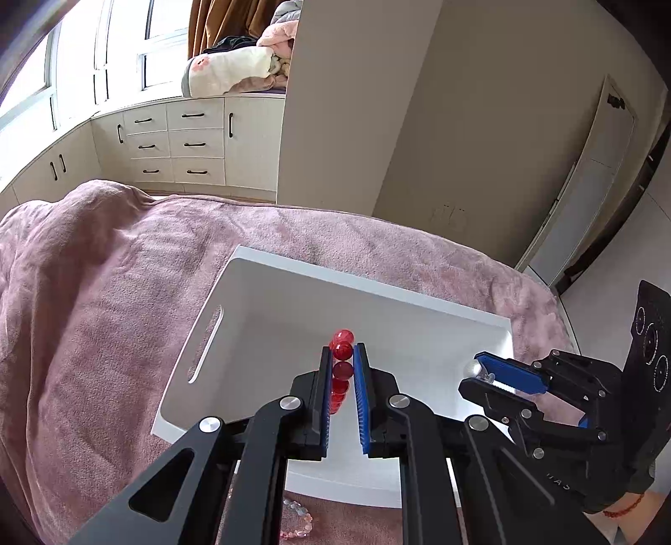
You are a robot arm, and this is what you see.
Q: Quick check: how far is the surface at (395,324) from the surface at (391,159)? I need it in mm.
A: 821 millimetres or so.
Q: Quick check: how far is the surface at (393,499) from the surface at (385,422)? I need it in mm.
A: 121 millimetres or so.
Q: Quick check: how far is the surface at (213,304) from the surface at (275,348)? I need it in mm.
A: 104 millimetres or so.
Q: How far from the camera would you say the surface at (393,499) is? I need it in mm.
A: 131 millimetres.
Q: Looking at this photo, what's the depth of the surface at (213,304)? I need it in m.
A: 0.209 metres from the camera.
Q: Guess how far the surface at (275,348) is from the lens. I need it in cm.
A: I'd say 28.9 centimetres.
